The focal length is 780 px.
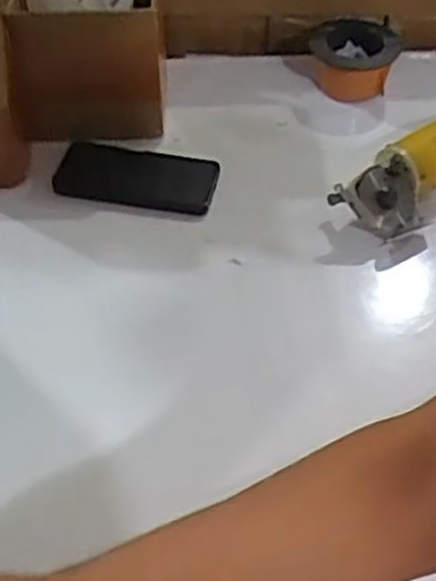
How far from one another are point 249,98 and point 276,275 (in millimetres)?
293

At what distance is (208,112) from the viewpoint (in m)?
0.93

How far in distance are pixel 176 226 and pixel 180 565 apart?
427 millimetres

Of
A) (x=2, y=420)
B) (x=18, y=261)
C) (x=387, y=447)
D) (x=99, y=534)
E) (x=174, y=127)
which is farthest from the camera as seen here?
(x=174, y=127)

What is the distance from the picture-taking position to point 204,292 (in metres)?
0.74

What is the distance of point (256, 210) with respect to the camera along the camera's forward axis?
2.657 feet

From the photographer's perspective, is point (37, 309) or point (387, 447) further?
point (37, 309)

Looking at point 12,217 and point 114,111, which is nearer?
point 12,217

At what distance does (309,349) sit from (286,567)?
0.31 metres

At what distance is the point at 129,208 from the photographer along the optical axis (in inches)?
31.63

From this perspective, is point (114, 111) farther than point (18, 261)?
Yes

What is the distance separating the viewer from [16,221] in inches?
31.50

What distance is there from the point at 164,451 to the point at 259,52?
56.3cm

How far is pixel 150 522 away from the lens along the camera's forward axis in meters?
0.61

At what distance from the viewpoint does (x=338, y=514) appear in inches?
16.33

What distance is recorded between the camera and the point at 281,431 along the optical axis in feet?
2.15

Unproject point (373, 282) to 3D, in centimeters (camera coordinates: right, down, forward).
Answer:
(15.1, -0.7, 75.2)

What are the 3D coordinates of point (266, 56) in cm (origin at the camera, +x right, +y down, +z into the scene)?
(6.2, -29.5, 98.9)

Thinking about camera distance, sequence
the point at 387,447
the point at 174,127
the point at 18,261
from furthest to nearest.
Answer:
the point at 174,127 > the point at 18,261 > the point at 387,447

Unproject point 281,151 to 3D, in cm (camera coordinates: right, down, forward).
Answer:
(7.2, -15.7, 88.4)

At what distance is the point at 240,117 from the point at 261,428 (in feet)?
1.37

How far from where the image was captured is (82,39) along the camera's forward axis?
790 mm

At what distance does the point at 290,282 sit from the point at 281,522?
354mm
